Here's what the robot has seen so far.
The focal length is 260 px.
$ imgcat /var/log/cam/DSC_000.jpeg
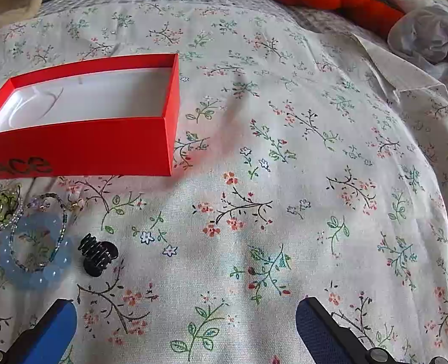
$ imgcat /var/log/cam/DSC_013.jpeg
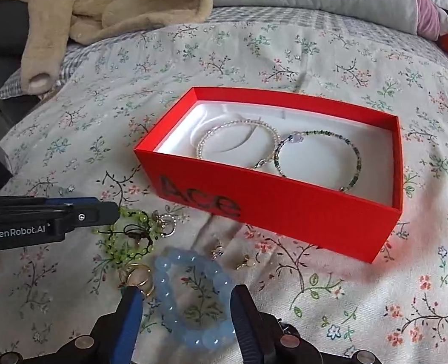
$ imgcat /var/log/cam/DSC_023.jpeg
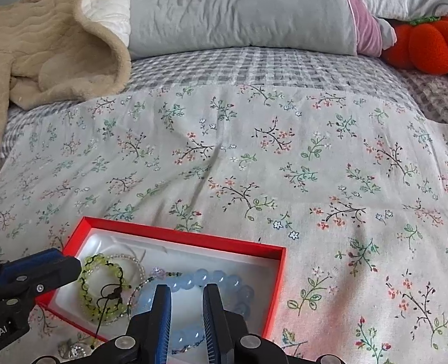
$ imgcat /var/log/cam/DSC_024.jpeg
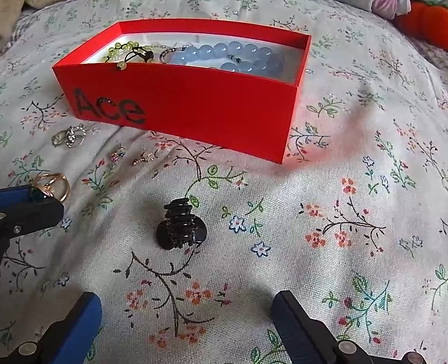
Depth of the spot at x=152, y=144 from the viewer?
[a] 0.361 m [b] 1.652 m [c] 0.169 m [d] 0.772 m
[c] 0.169 m
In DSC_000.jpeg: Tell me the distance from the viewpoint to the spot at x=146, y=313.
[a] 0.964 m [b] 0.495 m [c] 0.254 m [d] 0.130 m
[d] 0.130 m
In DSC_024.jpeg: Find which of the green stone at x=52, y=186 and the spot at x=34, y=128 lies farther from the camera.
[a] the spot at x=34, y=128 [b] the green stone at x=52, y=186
[a] the spot at x=34, y=128
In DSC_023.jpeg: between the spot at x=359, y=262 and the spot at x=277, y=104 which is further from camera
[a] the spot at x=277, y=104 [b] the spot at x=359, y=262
[a] the spot at x=277, y=104
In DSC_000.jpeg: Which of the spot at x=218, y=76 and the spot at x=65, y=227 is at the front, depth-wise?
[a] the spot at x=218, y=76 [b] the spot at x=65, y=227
[b] the spot at x=65, y=227
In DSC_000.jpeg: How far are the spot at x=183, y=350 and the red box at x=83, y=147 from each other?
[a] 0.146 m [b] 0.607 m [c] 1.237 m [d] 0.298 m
[a] 0.146 m
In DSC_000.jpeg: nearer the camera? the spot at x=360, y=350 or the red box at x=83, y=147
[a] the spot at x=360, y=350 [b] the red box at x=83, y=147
[a] the spot at x=360, y=350
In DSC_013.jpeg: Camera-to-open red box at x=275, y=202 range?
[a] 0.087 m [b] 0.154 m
[b] 0.154 m
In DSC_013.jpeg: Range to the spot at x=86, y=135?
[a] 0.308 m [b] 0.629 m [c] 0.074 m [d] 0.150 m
[a] 0.308 m
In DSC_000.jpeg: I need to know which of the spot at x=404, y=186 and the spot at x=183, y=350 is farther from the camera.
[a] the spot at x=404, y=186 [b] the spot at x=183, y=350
[a] the spot at x=404, y=186
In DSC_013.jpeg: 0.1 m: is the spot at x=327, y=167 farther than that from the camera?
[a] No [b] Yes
[b] Yes
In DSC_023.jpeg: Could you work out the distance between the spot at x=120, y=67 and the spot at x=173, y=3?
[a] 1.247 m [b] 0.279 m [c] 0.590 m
[b] 0.279 m
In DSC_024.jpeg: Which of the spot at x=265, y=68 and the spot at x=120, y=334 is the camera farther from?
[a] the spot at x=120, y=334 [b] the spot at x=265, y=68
[b] the spot at x=265, y=68
